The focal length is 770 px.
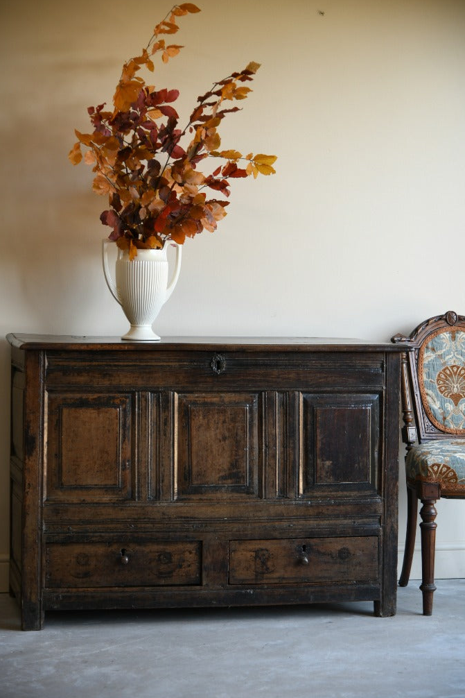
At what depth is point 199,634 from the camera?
2.44 metres

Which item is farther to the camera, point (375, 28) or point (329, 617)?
point (375, 28)

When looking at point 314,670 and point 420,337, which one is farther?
point 420,337

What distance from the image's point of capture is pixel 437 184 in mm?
3154

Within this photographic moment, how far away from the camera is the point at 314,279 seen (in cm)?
308

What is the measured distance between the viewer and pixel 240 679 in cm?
210

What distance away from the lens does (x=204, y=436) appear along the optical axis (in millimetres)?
2484

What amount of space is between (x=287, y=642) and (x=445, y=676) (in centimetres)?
49

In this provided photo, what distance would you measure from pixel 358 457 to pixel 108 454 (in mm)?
825

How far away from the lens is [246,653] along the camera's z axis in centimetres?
229

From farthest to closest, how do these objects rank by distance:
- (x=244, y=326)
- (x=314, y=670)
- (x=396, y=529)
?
(x=244, y=326)
(x=396, y=529)
(x=314, y=670)

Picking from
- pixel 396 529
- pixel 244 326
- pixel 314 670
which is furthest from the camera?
pixel 244 326

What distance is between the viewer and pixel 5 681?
2.05m

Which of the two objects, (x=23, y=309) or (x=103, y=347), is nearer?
(x=103, y=347)

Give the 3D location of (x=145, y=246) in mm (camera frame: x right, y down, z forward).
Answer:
(-294, -347, 2598)

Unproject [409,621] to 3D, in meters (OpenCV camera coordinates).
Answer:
(0.60, 0.91, 2.58)

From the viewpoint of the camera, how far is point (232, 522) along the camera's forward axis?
2.49 meters

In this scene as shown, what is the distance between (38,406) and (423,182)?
180cm

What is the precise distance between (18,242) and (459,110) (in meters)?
1.87

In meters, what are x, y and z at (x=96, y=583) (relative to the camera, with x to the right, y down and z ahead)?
(-0.43, 0.75, 2.44)

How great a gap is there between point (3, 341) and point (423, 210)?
1754 millimetres

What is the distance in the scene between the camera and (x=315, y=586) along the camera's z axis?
2.54 metres

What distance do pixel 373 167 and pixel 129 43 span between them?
108cm
